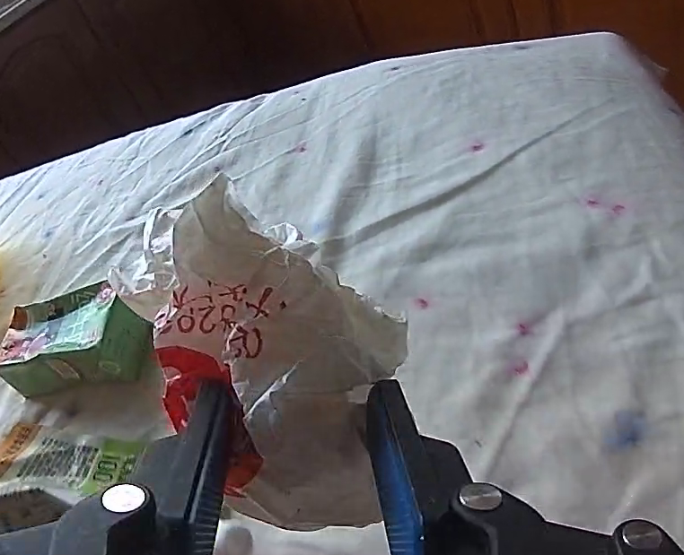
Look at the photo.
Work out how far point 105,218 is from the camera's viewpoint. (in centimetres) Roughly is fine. About 38 cm from the camera.
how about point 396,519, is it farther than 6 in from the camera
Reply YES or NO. NO
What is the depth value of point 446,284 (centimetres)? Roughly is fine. It's about 24 cm away.
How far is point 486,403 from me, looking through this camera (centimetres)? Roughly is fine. I'd estimate 20 cm.
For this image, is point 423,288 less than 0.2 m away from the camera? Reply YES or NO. NO
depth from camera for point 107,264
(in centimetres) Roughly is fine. 34 cm.
